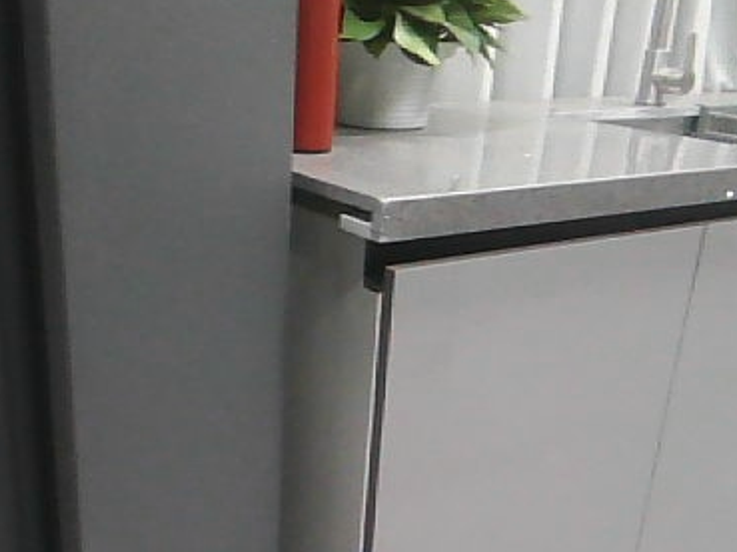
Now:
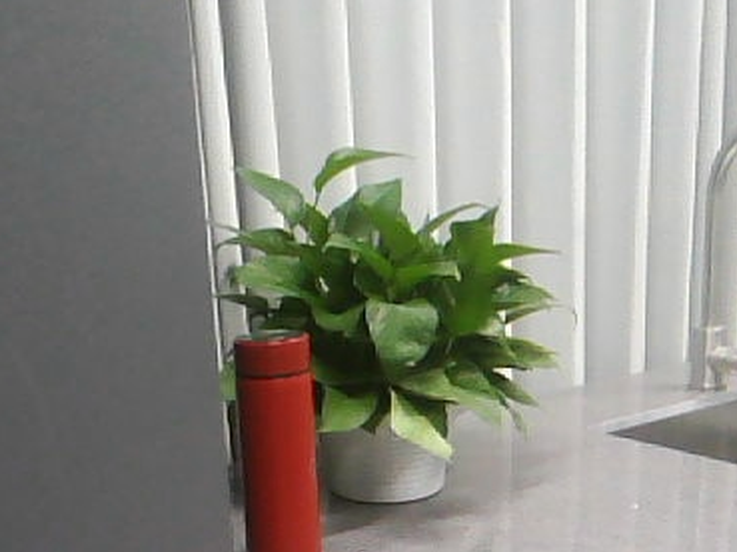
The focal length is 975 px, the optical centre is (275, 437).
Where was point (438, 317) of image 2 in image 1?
out of view
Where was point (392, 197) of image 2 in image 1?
out of view
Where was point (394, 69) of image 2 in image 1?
out of view
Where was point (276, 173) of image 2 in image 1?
out of view
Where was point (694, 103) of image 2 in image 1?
out of view
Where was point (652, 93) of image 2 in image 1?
out of view
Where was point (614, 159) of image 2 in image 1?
out of view
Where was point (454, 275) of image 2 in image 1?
out of view
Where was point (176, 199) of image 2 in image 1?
out of view
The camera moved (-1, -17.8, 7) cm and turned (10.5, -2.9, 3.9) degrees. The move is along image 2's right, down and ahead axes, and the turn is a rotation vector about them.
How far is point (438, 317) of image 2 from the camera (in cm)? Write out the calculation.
In image 1: out of view, so can't triangulate
Depth ≈ 93.8 cm
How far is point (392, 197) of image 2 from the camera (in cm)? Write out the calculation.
In image 1: out of view, so can't triangulate
Depth ≈ 104.0 cm
